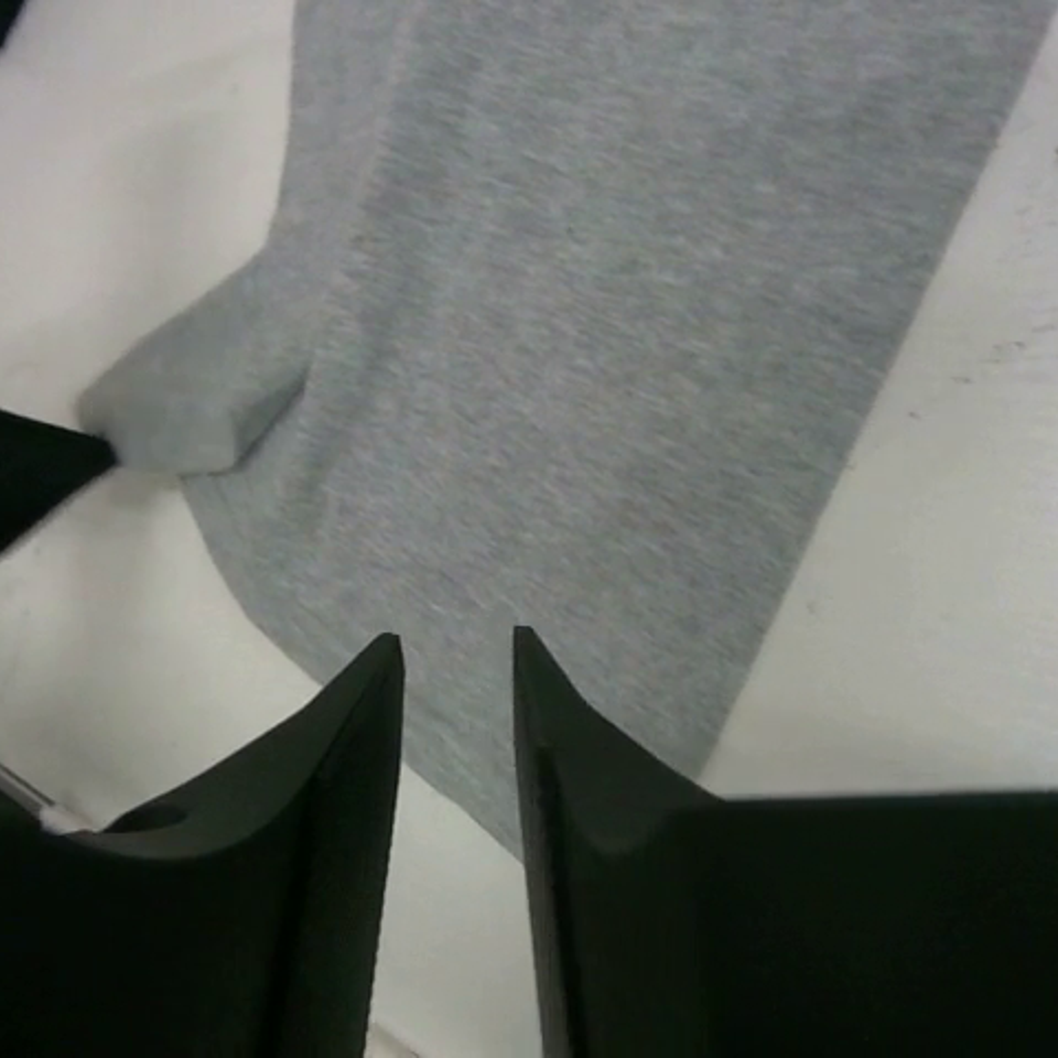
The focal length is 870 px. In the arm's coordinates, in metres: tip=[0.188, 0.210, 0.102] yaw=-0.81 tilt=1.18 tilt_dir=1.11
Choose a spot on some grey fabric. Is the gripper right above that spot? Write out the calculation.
Grey fabric: pixel (547, 358)
Going straight down, the gripper lands at: (694, 661)
Offset right in the picture ≈ -0.040 m
Offset up in the picture ≈ 0.089 m
Picture right, in the arm's axes = (cos(yaw), sin(yaw)) = (cos(-0.81), sin(-0.81)) = (0.689, -0.724)
Picture up, in the arm's axes = (-sin(yaw), cos(yaw)) = (0.724, 0.689)
Move = offset right × picture right + offset up × picture up = -0.040 × (0.689, -0.724) + 0.089 × (0.724, 0.689) = (0.037, 0.090) m
New position = tip + move = (0.188, 0.210) + (0.037, 0.090) = (0.225, 0.300) m
Distance to move = √(0.037² + 0.090²) = 0.097 m
Lined up (within 0.02 m)? 0.097 ≥ 0.02, so no
